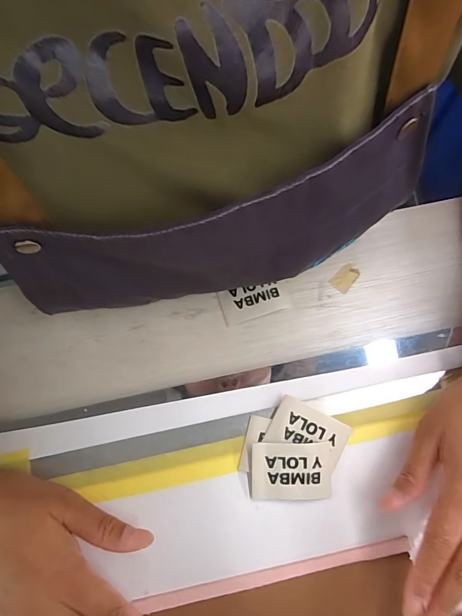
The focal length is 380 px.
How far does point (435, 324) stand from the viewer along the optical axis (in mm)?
313

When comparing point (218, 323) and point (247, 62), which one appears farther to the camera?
point (218, 323)

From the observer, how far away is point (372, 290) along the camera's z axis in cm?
32.9

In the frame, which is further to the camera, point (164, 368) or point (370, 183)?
point (164, 368)

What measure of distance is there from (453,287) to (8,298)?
37.5 cm

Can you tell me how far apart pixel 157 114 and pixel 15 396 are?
23.1cm

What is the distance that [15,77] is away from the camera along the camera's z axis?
0.183m

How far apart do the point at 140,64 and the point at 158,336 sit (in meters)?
0.182

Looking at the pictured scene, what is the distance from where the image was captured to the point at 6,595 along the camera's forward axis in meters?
0.198

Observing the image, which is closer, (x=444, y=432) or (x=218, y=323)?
(x=444, y=432)

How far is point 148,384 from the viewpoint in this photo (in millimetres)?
303

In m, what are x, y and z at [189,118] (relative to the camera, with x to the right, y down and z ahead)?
(-0.019, -0.086, 0.207)

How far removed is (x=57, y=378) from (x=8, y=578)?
0.473 feet

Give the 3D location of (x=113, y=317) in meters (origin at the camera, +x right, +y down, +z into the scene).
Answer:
(-0.096, 0.013, 0.326)

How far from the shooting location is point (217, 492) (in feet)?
0.846

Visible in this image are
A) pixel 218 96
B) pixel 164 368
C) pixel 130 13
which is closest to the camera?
pixel 130 13

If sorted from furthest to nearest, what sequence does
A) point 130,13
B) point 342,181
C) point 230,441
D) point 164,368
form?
point 164,368 → point 230,441 → point 342,181 → point 130,13

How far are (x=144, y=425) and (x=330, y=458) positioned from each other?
0.139m

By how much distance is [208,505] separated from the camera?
0.842ft

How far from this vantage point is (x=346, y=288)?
12.99 inches

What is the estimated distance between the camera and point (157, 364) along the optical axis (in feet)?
1.019

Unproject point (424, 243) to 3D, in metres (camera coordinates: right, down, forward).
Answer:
(0.171, -0.051, 0.345)

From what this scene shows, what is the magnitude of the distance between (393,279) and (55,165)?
261 mm
